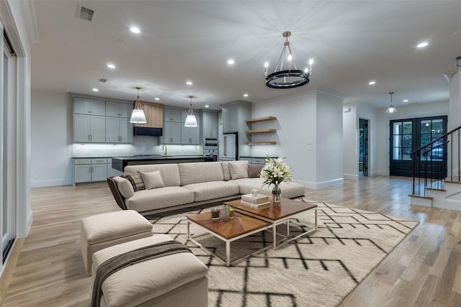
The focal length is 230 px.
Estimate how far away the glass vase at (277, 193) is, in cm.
308.0
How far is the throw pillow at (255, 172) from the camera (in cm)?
521.5
